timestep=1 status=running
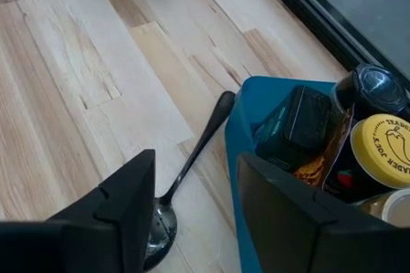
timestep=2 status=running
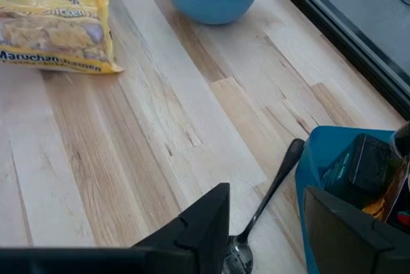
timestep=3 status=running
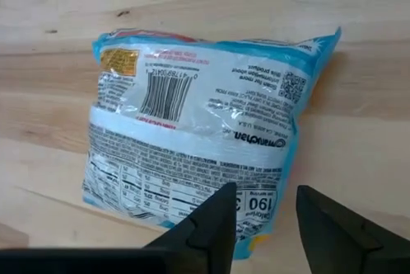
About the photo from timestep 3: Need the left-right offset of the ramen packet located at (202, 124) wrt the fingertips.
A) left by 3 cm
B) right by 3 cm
A
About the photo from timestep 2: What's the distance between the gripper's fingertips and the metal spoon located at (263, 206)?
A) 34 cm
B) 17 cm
B
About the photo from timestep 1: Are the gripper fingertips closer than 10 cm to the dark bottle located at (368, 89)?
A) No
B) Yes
A
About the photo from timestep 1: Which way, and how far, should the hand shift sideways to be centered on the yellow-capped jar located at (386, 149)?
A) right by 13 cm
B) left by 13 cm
A
